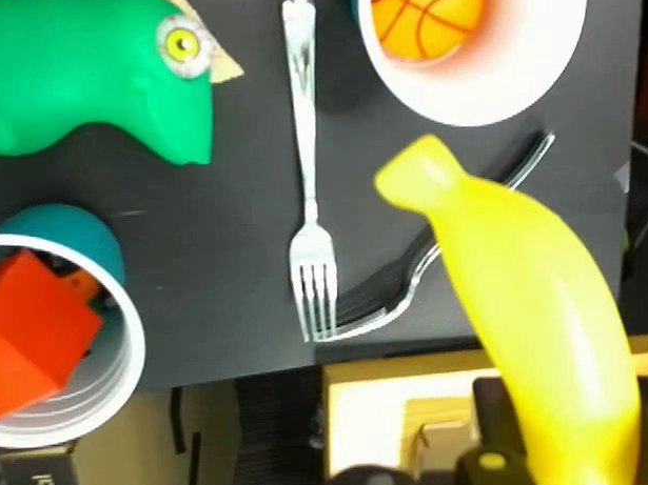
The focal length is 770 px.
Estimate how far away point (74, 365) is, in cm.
33.4
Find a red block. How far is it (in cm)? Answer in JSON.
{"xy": [5, 331], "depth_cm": 30.9}
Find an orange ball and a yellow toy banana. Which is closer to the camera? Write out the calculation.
Orange ball: pixel (427, 5), depth ≈ 36.9 cm
Yellow toy banana: pixel (544, 289), depth ≈ 15.1 cm
Comparison: 15.1 < 36.9
Closer: yellow toy banana
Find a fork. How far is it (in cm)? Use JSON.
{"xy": [306, 173], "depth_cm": 43.9}
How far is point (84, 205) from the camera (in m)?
0.42
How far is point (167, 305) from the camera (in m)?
0.46
